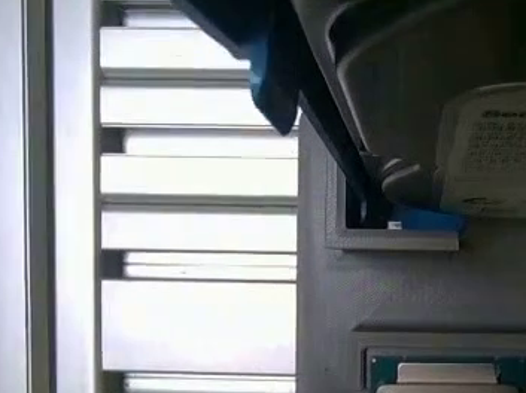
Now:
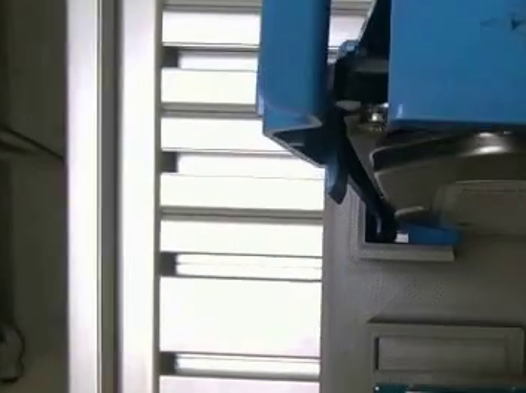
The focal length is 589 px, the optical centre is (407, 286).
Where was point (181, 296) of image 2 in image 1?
[130, 303]
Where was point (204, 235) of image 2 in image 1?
[156, 229]
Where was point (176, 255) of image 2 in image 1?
[123, 253]
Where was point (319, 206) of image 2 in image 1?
[292, 190]
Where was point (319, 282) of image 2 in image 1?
[294, 283]
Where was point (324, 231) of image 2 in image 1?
[298, 218]
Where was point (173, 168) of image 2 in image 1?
[119, 149]
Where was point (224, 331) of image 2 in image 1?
[180, 343]
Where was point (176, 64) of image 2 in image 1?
[120, 24]
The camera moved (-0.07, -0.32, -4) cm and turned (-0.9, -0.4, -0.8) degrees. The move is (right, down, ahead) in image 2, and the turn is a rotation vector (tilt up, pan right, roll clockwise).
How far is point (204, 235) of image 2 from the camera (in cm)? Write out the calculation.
Match in image 1: (156, 229)
Lens distortion: small
Without the rotation = (156, 229) rotated by (0.9, 0.4, 0.8) degrees = (161, 216)
Disparity in x = 161 − 204 = -43 px
Pixels from centre = 161 − 407 = -246 px
Depth = (focal length × move right − pixels from centre × move ahead) ÷ disparity = (589 × (-0.07) − (-246) × (-4)) ÷ (-43) = (-41.23 − 984) ÷ (-43) = -1025.23 ÷ (-43) = 23.8 cm
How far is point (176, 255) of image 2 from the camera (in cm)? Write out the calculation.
Match in image 1: (123, 253)
Lens distortion: small
Without the rotation = (123, 253) rotated by (0.9, 0.4, 0.8) degrees = (128, 240)
Disparity in x = 128 − 176 = -48 px
Pixels from centre = 128 − 407 = -279 px
Depth = (focal length × move right − pixels from centre × move ahead) ÷ disparity = (589 × (-0.07) − (-279) × (-4)) ÷ (-48) = (-41.23 − 1116) ÷ (-48) = -1157.23 ÷ (-48) = 24.1 cm
